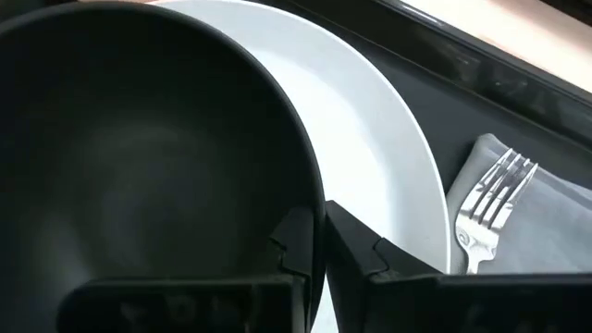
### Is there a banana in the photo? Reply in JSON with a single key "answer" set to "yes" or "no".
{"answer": "no"}

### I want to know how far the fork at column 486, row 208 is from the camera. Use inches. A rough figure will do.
7

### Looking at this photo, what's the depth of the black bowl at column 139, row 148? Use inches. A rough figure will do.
6

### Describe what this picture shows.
A gripper's black fingers are at the rim of a black bowl over a white plate, with a silver fork on a grey napkin to the right.

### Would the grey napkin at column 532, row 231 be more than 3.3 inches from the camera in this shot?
Yes.

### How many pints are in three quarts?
Six pints

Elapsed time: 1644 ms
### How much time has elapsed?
The elapsed time is 1644 ms.

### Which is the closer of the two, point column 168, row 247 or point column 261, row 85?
point column 261, row 85

